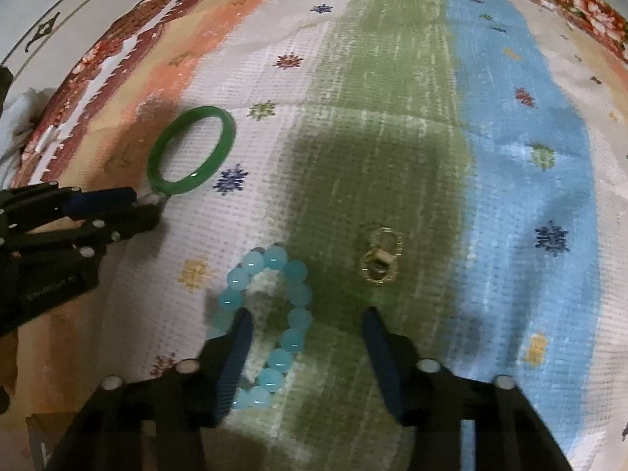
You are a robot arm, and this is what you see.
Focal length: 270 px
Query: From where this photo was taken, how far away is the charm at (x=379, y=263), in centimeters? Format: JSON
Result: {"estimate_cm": 12.3}
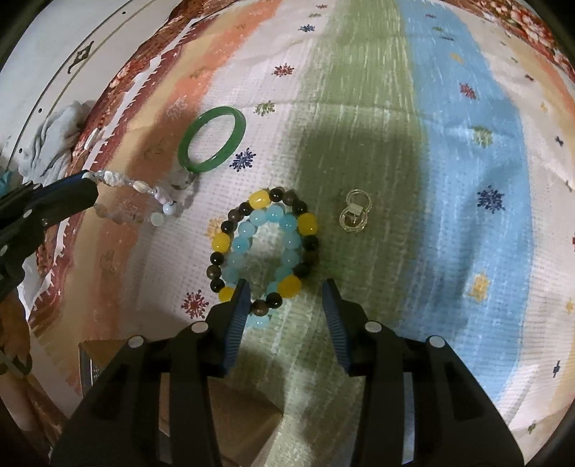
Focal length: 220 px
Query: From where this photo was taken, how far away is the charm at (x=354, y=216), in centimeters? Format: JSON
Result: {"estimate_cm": 13.2}
